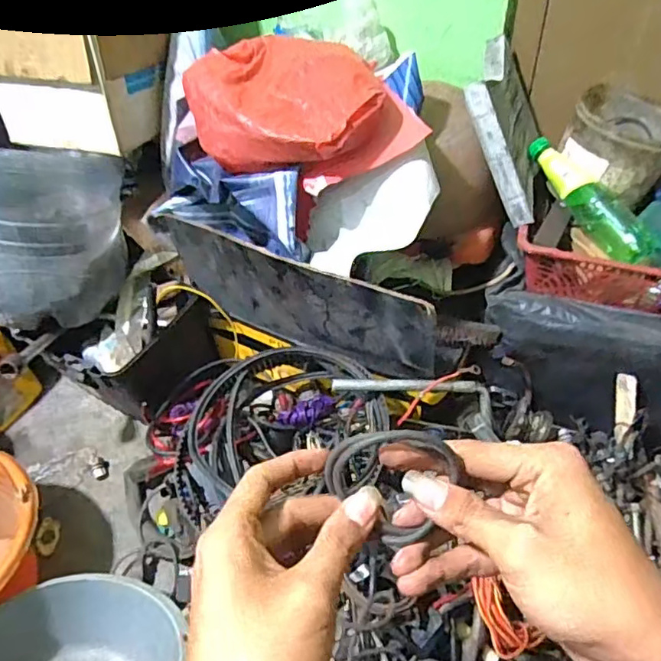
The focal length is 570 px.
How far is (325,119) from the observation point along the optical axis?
62.4 centimetres

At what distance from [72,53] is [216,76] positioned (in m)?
0.177

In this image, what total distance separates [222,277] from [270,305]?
3.39 inches

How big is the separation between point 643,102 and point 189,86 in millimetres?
615

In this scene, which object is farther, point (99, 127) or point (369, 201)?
point (99, 127)

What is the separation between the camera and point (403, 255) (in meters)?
0.868

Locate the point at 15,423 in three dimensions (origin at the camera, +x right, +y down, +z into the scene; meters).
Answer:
(-0.545, 0.161, 0.983)

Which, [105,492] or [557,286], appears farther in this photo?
[105,492]

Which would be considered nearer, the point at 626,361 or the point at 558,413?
the point at 626,361

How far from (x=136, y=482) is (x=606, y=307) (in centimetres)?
72.3

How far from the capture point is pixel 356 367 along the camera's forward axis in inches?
31.35

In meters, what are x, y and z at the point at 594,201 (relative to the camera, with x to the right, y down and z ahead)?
(0.347, -0.169, 0.745)

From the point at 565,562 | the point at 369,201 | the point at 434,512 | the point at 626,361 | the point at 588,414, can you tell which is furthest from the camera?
the point at 588,414

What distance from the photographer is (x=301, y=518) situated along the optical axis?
1.019 ft

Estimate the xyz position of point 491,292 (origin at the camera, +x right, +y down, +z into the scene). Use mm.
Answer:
(230, -54, 809)

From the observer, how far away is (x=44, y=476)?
904mm

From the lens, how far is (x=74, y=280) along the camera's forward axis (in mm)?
806

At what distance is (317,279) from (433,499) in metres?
0.446

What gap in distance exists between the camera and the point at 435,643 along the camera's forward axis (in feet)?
1.949

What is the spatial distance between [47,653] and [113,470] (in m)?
0.274

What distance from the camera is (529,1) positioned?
0.783m

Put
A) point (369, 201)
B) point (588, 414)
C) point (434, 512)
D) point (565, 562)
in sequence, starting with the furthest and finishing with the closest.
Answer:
point (588, 414)
point (369, 201)
point (434, 512)
point (565, 562)

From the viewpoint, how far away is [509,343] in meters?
0.820
